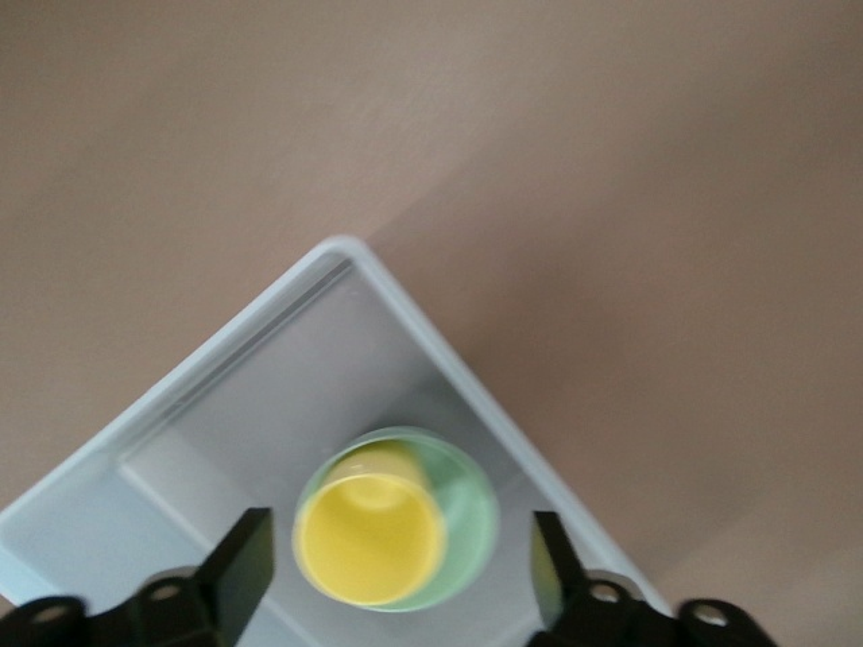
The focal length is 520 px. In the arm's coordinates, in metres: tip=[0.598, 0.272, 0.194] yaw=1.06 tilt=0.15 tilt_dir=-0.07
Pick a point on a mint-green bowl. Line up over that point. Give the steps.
Mint-green bowl: pixel (465, 511)
Spot straight below the gripper: (401, 361)
Error right in the picture ≈ 0.039 m
Error up in the picture ≈ -0.101 m
Picture right, in the arm's axes = (cos(yaw), sin(yaw)) = (cos(1.06), sin(1.06)) = (0.489, 0.872)
Picture up, in the arm's axes = (-sin(yaw), cos(yaw)) = (-0.872, 0.489)
Move = error right × picture right + error up × picture up = 0.039 × (0.489, 0.872) + (-0.101) × (-0.872, 0.489) = (0.107, -0.015) m
Target = tip + move = (0.598, 0.272) + (0.107, -0.015) = (0.705, 0.257) m
Length of the move = √(0.107² + (-0.015)²) = 0.108 m
Already lined up (within 0.02 m)? 0.108 ≥ 0.02, so no
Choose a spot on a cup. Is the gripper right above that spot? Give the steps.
Cup: pixel (371, 539)
Spot straight below the gripper: (401, 361)
Error right in the picture ≈ -0.020 m
Error up in the picture ≈ -0.085 m
Picture right, in the arm's axes = (cos(yaw), sin(yaw)) = (cos(1.06), sin(1.06)) = (0.489, 0.872)
Picture up, in the arm's axes = (-sin(yaw), cos(yaw)) = (-0.872, 0.489)
Move = error right × picture right + error up × picture up = -0.020 × (0.489, 0.872) + (-0.085) × (-0.872, 0.489) = (0.064, -0.059) m
Target = tip + move = (0.598, 0.272) + (0.064, -0.059) = (0.662, 0.213) m
Length of the move = √(0.064² + (-0.059)²) = 0.087 m
Lined up (within 0.02 m)? 0.087 ≥ 0.02, so no
